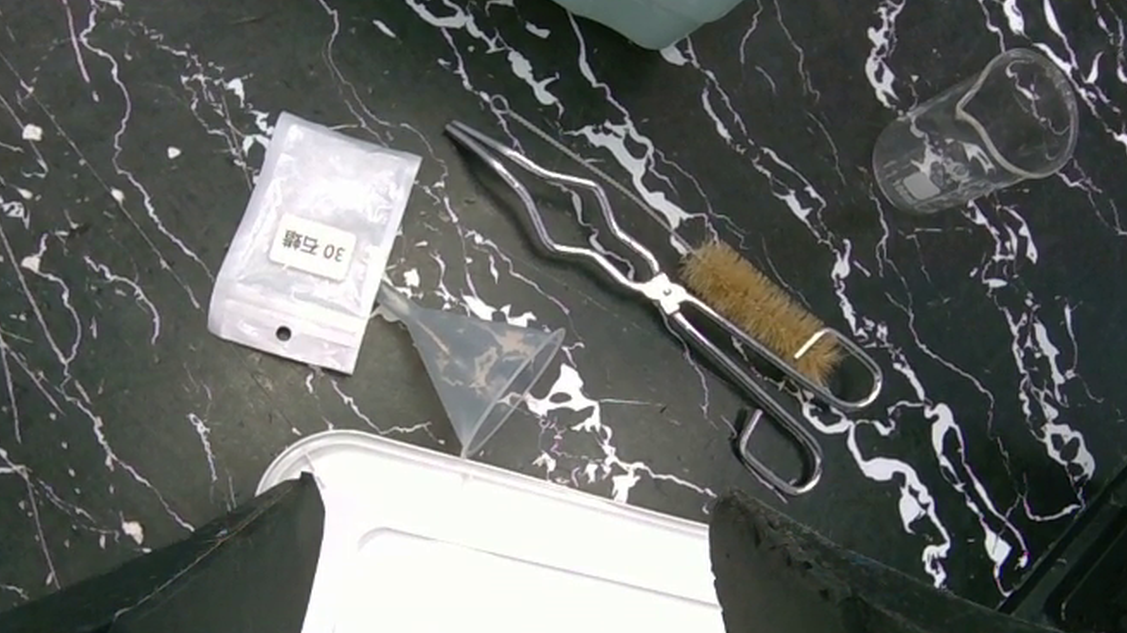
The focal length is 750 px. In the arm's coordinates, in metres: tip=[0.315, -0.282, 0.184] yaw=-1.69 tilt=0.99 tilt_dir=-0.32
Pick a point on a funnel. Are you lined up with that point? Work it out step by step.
Funnel: pixel (487, 358)
Spot straight below the gripper: (397, 481)
Gap right in the image: about 0.035 m
Gap up in the image: about 0.050 m
Image right, in the arm's axes = (cos(yaw), sin(yaw)) = (cos(-1.69), sin(-1.69)) = (-0.119, -0.993)
Image up, in the arm's axes = (-sin(yaw), cos(yaw)) = (0.993, -0.119)
Move = gap right * image right + gap up * image up = 0.035 * (-0.119, -0.993) + 0.050 * (0.993, -0.119) = (0.045, -0.041) m
Goal = tip + move = (0.315, -0.282) + (0.045, -0.041) = (0.360, -0.323) m
Length of the move = sqrt(0.045^2 + (-0.041)^2) = 0.061 m
Lined up (within 0.02 m)? 0.061 >= 0.02, so no
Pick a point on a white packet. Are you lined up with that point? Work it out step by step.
White packet: pixel (308, 250)
Spot straight below the gripper: (397, 481)
Gap right in the image: about -0.037 m
Gap up in the image: about 0.089 m
Image right, in the arm's axes = (cos(yaw), sin(yaw)) = (cos(-1.69), sin(-1.69)) = (-0.119, -0.993)
Image up, in the arm's axes = (-sin(yaw), cos(yaw)) = (0.993, -0.119)
Move = gap right * image right + gap up * image up = -0.037 * (-0.119, -0.993) + 0.089 * (0.993, -0.119) = (0.093, 0.026) m
Goal = tip + move = (0.315, -0.282) + (0.093, 0.026) = (0.408, -0.256) m
Length of the move = sqrt(0.093^2 + 0.026^2) = 0.097 m
Lined up (within 0.02 m)? 0.097 >= 0.02, so no
